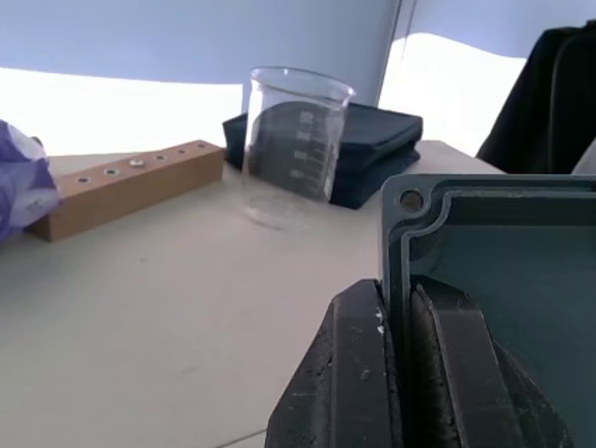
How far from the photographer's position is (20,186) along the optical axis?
0.403m

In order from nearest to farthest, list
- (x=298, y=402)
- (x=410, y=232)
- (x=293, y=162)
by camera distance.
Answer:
(x=298, y=402), (x=410, y=232), (x=293, y=162)

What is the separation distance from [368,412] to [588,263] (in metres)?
0.071

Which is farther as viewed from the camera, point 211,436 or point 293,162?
point 293,162

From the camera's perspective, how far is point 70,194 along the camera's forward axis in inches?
17.90

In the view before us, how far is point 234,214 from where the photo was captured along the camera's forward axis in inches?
22.25

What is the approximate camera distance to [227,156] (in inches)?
25.34

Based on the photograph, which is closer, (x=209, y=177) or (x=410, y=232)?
(x=410, y=232)

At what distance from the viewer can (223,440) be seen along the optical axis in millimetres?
292

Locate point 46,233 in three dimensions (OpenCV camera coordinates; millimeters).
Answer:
(-198, 8, 452)

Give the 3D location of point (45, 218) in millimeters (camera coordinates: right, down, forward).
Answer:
(-196, -4, 446)

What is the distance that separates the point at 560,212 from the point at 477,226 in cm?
1.6

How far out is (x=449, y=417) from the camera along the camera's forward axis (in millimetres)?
60

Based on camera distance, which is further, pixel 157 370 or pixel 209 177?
pixel 209 177

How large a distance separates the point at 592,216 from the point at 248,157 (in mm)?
453

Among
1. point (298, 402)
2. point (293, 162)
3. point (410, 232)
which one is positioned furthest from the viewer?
point (293, 162)

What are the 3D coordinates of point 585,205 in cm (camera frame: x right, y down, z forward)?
(5.5, -0.4, 10.2)

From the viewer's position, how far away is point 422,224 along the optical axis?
0.098 metres

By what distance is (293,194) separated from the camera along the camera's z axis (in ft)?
1.767

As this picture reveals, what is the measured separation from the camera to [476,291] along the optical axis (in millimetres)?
105

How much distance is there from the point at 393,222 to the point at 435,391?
0.121 feet

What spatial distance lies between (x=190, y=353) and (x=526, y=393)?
31.4 centimetres
